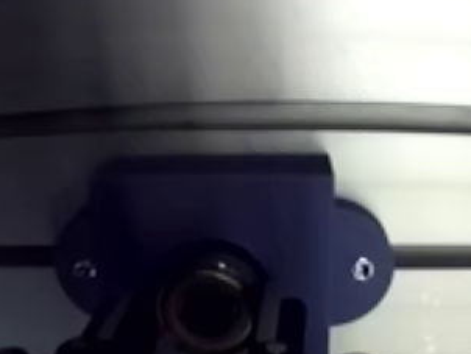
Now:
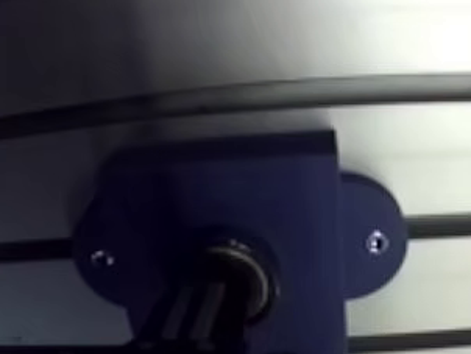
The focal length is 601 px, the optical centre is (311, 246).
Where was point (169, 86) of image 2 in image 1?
[158, 98]
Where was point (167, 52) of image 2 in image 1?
[160, 64]
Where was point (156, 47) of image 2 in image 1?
[149, 58]
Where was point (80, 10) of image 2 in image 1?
[77, 15]
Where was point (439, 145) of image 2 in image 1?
[419, 176]
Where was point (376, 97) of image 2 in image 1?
[361, 124]
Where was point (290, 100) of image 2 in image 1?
[282, 122]
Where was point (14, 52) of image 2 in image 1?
[7, 51]
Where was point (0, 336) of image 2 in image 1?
out of view
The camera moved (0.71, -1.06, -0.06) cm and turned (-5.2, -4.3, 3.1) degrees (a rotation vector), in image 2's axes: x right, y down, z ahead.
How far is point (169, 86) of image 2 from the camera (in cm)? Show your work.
Match in image 1: (158, 98)
Lens distortion: too large to triangulate
Depth ≈ 18.5 cm
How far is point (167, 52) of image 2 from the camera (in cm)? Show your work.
Match in image 1: (160, 64)
Lens distortion: too large to triangulate
Depth ≈ 18.0 cm
